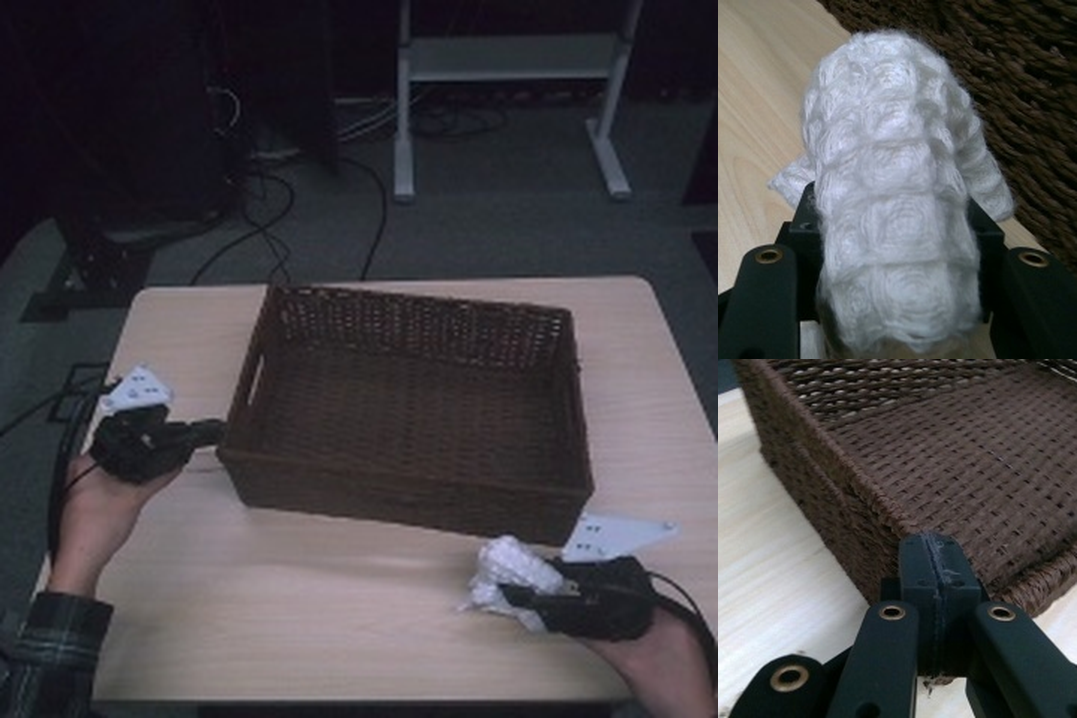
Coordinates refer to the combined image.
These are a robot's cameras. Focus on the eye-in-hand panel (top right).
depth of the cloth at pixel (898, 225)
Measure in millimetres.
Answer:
62
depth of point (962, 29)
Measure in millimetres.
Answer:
160
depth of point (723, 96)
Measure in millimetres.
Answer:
221
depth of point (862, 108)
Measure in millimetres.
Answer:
72
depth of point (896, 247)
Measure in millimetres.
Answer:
61
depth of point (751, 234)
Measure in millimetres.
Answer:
161
